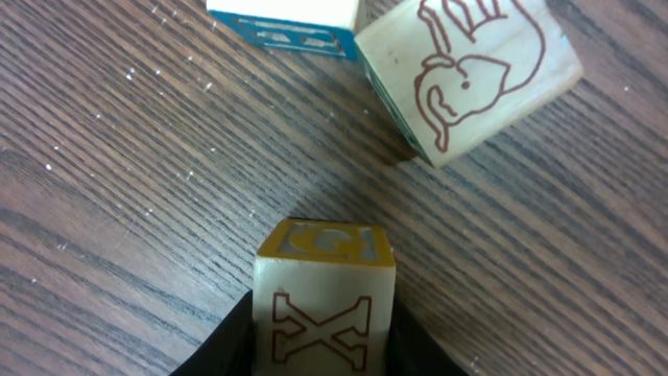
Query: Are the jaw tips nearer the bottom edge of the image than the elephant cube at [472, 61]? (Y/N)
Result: Y.
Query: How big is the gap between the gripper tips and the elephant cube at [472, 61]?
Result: Roughly 7.2 cm.
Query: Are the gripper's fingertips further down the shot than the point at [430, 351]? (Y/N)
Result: N.
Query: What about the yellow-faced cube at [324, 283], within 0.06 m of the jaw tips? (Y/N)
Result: Y.
